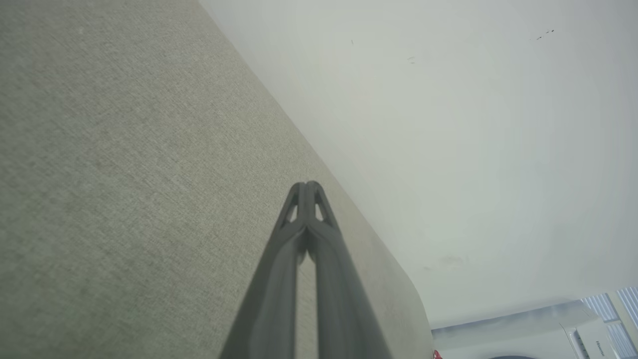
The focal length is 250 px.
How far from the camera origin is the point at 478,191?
28.10 inches

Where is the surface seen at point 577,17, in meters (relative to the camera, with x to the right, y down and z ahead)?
(0.532, -0.318, 0.461)

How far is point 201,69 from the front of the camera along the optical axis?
0.265 m

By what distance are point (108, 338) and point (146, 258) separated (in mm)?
44

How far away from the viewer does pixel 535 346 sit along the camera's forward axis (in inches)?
37.81

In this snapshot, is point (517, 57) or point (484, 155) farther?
point (484, 155)

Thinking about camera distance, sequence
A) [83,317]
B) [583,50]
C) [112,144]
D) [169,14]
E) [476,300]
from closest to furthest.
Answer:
[83,317] < [112,144] < [169,14] < [583,50] < [476,300]

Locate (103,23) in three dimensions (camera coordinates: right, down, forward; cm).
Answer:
(-17.5, -12.2, 18.7)

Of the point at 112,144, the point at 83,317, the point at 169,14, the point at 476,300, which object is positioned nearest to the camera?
the point at 83,317

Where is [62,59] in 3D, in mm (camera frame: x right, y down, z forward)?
(-169, -75, 150)

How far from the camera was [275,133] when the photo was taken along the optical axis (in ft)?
1.112

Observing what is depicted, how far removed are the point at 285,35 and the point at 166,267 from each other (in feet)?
1.746

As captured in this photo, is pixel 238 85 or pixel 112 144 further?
pixel 238 85

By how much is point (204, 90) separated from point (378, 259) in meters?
0.405

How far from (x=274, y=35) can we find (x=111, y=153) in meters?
0.489

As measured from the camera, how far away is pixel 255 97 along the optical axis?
340 mm

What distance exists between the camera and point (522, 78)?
53.7 centimetres

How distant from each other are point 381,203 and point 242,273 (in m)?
0.629

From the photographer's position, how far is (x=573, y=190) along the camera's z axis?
68.1 cm

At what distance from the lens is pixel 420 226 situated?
810 millimetres

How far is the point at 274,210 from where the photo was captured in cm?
26.3

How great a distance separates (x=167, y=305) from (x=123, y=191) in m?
0.077

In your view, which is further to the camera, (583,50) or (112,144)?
(583,50)
